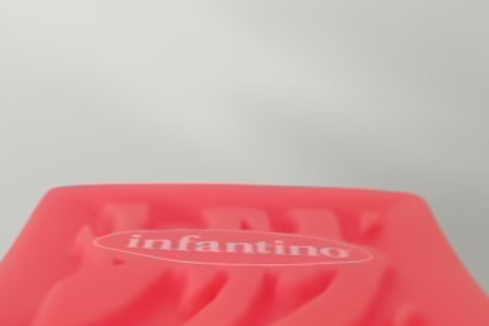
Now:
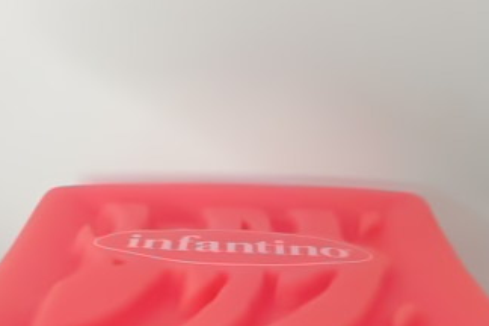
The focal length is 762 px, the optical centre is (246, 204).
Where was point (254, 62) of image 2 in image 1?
[277, 69]
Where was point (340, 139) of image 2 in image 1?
[321, 107]
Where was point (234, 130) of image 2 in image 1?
[267, 103]
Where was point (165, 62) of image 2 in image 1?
[232, 69]
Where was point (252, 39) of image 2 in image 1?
[276, 57]
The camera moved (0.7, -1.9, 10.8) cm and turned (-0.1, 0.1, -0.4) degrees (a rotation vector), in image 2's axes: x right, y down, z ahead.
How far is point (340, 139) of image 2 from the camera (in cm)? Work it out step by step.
Match in image 1: (321, 107)
Lens distortion: small
Corrected for the turn = (321, 107) rotated by (0.1, -0.1, 0.4) degrees = (320, 106)
Disparity in y = 106 − 139 = -33 px
Pixels from centre = 106 − 204 = -98 px
Depth = (focal length × move down − pixels from centre × move ahead) / disparity = (762 × (-1.9) − (-98) × 10.8) / (-33) = (-1447.8 − (-1058.4)) / (-33) = -389.4 / (-33) = 11.8 cm
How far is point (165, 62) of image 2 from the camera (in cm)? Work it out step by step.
Match in image 1: (232, 69)
Lens distortion: small
Corrected for the turn = (232, 69) rotated by (0.1, -0.1, 0.4) degrees = (232, 68)
Disparity in x = 232 − 165 = 67 px
Pixels from centre = 232 − 246 = -14 px
Depth = (focal length × move right − pixels from centre × move ahead) / disparity = (762 × 0.7 − (-14) × 10.8) / 67 = (533.4 − (-151.2)) / 67 = 684.6 / 67 = 10.2 cm
